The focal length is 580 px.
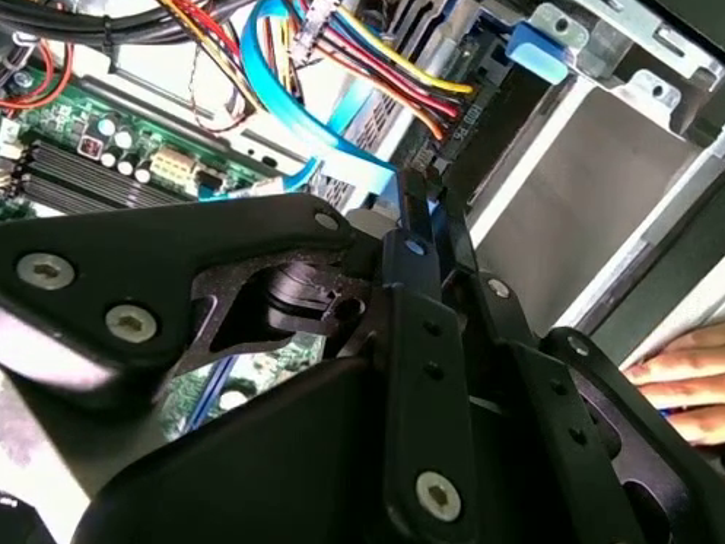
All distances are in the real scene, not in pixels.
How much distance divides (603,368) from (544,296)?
136mm

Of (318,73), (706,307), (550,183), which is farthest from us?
(706,307)

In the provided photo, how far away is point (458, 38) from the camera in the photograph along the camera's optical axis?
166 millimetres

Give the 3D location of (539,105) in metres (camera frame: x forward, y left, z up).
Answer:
(0.168, -0.053, 0.050)

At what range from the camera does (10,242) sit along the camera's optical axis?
72mm

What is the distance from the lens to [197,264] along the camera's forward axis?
0.09m

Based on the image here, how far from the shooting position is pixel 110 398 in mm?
69

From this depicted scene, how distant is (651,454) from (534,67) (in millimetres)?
103

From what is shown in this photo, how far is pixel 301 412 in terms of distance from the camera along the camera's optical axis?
77 mm

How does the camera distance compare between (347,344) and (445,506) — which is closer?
(445,506)

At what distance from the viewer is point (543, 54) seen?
150 millimetres

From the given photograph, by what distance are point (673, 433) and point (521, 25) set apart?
4.33 inches

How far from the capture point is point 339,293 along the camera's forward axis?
113 millimetres

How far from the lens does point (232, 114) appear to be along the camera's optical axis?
0.30 metres

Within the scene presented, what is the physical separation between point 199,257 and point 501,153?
11.7 centimetres

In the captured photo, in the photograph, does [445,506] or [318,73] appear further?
[318,73]

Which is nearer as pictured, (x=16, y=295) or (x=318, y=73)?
(x=16, y=295)

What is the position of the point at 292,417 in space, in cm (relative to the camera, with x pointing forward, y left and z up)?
(7.6, 0.9, -1.9)

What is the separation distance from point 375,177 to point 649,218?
8.8 cm

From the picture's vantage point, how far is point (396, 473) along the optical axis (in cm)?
6.5

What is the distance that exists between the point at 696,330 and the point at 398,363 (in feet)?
1.36

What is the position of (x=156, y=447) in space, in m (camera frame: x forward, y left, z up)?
(0.072, 0.025, -0.021)

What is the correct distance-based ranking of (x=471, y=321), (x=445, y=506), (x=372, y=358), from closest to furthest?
(x=445, y=506)
(x=372, y=358)
(x=471, y=321)
